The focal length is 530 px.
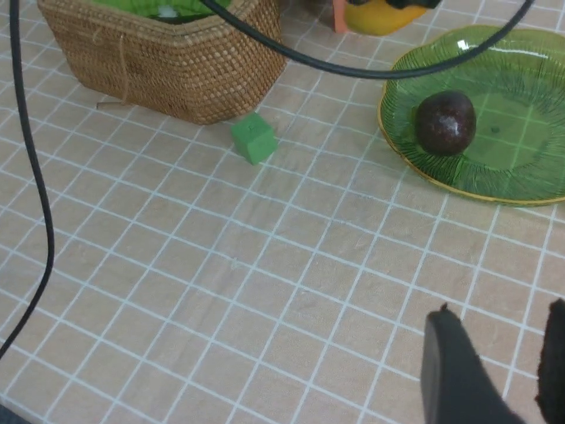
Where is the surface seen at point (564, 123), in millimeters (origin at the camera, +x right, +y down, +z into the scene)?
(298, -93, 564)

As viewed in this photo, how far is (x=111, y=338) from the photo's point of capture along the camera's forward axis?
0.49 m

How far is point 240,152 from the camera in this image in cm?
59.0

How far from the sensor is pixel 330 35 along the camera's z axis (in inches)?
27.50

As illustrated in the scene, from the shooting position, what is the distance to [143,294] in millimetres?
511

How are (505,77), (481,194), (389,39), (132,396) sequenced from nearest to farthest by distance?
(132,396) < (481,194) < (505,77) < (389,39)

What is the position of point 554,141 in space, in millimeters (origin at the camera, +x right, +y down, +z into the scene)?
(282, -73, 553)

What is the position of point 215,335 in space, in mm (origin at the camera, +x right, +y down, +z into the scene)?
(-60, 111, 477)

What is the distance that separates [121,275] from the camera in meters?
0.53

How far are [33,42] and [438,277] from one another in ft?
2.12

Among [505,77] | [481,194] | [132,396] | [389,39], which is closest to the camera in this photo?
[132,396]

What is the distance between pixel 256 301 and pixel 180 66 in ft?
0.83

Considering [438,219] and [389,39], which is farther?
[389,39]

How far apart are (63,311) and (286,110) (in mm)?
324

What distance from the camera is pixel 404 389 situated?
0.43 metres

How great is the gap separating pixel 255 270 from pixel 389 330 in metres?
0.14

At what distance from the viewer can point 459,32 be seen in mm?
603

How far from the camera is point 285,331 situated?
0.47 m

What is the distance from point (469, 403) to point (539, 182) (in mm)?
503

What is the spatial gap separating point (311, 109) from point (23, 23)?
0.48m

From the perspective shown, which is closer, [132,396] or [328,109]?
[132,396]

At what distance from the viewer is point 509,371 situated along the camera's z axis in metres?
0.43

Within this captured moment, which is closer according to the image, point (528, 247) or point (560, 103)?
point (528, 247)
